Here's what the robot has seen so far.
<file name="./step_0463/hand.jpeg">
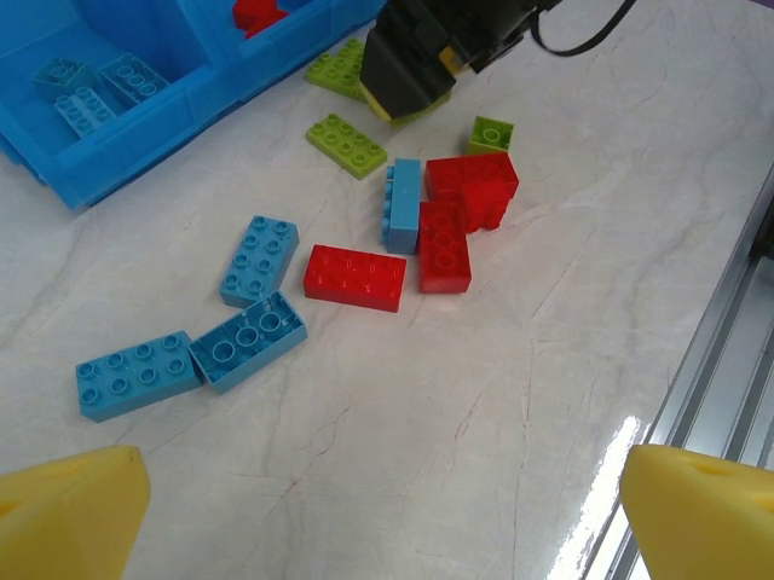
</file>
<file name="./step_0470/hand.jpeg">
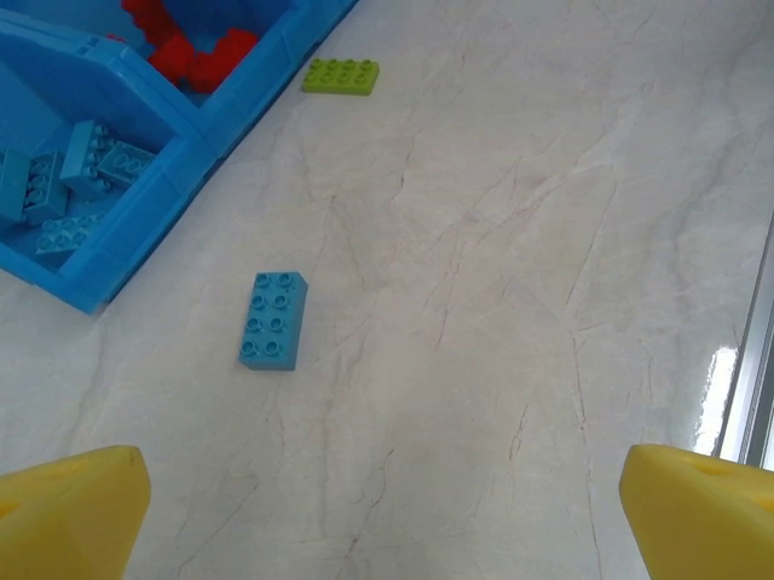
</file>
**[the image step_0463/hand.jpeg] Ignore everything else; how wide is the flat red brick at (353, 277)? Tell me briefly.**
The breadth of the flat red brick at (353, 277) is about 3.6 centimetres.

